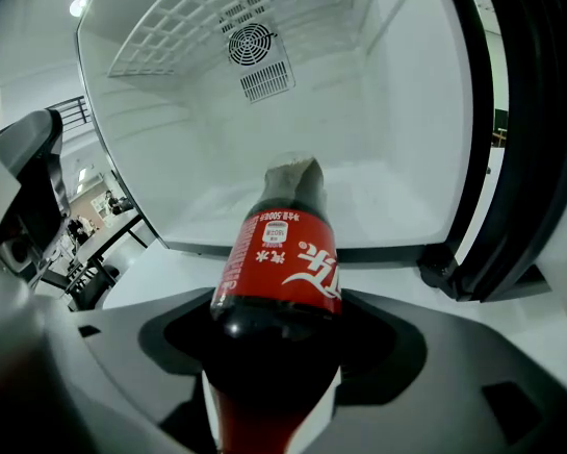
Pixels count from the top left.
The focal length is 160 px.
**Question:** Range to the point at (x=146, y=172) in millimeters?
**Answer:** 197 mm.

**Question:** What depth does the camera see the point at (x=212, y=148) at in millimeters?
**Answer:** 318 mm.

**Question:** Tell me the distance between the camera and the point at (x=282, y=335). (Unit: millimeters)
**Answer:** 75 mm.

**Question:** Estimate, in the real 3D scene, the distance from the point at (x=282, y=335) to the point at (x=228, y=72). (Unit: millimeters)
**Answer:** 393 mm.

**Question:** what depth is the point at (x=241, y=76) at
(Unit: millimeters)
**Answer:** 211 mm.

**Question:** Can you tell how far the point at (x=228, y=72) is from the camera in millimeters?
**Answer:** 208 mm.

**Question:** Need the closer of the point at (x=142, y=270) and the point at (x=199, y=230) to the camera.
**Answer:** The point at (x=199, y=230).

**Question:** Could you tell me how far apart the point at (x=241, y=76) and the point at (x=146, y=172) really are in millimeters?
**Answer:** 247 mm.

